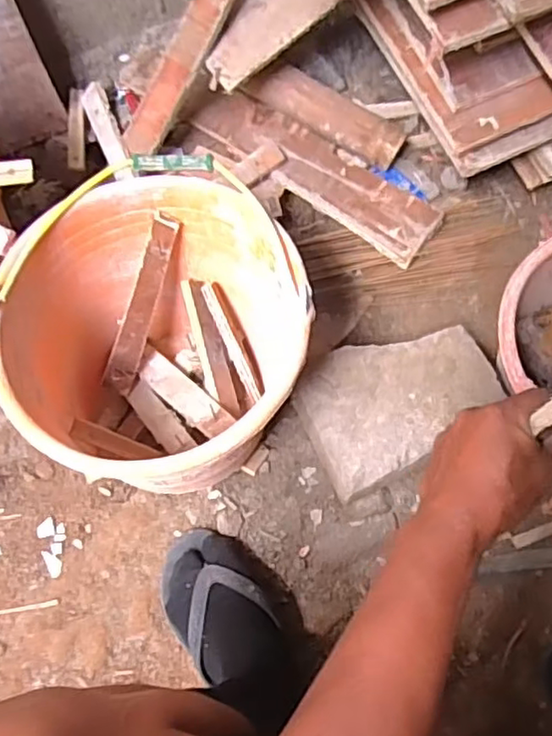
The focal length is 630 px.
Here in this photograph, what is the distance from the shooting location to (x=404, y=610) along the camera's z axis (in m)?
0.351

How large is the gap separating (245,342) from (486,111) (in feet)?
1.337

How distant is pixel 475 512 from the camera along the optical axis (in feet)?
1.254

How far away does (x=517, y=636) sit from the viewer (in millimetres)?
734

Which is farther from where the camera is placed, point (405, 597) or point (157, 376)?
point (157, 376)

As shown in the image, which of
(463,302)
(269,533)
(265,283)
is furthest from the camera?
(463,302)

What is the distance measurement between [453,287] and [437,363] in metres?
0.197

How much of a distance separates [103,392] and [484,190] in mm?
622

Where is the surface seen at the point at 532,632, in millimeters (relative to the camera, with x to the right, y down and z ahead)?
(312, 322, 738)

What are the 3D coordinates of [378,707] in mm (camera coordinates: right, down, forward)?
(53, 173, 306)

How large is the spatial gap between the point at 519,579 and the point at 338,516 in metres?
0.239

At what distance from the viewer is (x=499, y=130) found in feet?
2.626

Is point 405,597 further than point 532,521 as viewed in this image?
No

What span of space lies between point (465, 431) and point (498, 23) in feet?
1.674

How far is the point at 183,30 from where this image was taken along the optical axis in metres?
0.838

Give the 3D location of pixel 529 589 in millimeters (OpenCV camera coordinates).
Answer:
(314, 274, 754)

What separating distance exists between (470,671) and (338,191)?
2.078ft

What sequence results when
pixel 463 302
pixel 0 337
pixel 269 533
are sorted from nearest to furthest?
1. pixel 0 337
2. pixel 269 533
3. pixel 463 302

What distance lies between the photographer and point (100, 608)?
0.696m

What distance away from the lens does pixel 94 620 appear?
2.271 feet

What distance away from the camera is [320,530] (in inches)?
29.54

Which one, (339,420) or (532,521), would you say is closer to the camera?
(339,420)

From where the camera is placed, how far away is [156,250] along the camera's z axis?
2.280ft
